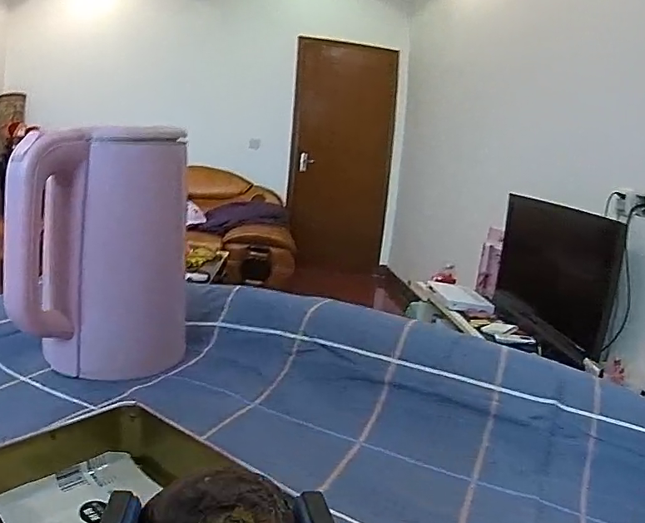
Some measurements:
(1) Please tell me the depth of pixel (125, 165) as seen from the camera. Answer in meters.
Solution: 0.371 meters.
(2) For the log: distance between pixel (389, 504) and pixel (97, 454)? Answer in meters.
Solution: 0.181 meters.
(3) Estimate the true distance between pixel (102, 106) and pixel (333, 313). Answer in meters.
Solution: 4.228 meters.
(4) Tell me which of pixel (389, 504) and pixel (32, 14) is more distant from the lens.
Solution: Pixel (32, 14).
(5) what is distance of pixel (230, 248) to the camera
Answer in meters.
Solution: 3.251 meters.
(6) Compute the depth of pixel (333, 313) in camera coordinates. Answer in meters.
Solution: 0.467 meters.
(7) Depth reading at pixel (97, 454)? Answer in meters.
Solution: 0.262 meters.
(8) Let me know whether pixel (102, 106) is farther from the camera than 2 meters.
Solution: Yes.
